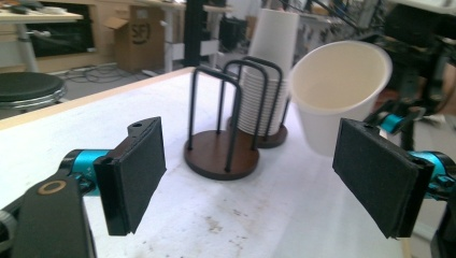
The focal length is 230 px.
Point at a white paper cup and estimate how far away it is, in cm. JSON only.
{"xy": [339, 76], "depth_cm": 20.4}
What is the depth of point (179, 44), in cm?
229.9
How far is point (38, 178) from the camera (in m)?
0.259
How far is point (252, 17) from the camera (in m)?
3.945
